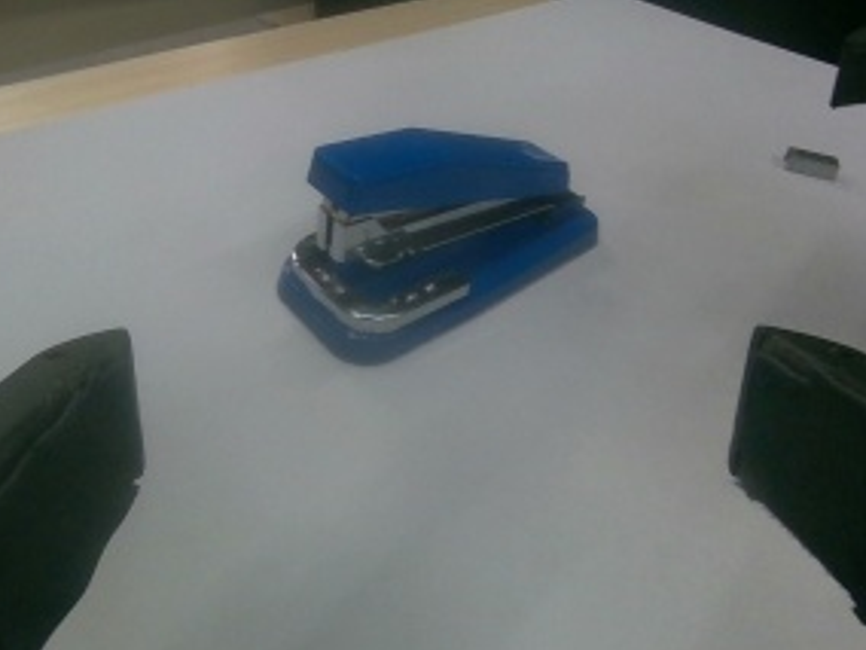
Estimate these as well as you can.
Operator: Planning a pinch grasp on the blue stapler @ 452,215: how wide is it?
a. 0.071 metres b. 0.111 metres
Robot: a
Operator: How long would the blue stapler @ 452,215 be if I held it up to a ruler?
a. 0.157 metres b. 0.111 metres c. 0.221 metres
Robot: b
